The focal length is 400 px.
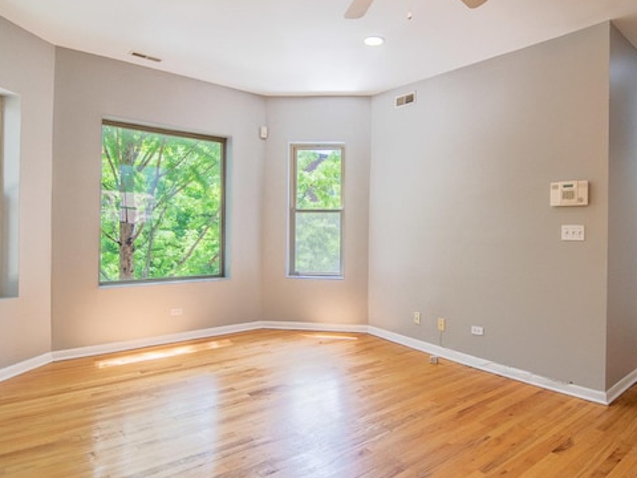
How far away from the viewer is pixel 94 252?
13.1ft

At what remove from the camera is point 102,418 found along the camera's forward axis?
9.00ft

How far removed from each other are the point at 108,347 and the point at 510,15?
4.57 m

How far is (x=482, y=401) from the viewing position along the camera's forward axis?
2927mm

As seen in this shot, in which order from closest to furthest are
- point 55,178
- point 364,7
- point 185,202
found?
point 364,7, point 55,178, point 185,202

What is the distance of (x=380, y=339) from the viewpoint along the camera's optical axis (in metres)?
4.57

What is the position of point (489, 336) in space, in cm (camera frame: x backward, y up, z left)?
(-355, -89, -156)

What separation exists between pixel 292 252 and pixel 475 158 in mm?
2461

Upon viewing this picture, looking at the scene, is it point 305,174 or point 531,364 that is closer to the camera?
point 531,364

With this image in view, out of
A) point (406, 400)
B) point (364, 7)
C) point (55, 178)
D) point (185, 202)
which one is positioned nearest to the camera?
point (364, 7)

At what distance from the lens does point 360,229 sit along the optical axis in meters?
4.82

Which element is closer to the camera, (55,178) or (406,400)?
(406,400)

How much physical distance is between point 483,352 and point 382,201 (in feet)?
6.47

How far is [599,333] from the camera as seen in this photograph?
285 centimetres

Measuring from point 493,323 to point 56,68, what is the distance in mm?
4591

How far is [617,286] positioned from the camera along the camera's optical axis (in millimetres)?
2932

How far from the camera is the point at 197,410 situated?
284cm

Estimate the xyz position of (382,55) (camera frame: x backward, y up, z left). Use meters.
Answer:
(-3.54, 1.68, -0.59)

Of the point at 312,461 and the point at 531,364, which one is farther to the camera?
the point at 531,364

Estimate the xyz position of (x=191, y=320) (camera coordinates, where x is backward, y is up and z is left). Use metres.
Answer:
(-4.55, -0.90, 1.39)

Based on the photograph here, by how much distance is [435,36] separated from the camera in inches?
123

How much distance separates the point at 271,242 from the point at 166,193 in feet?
4.30

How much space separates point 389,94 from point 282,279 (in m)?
2.56
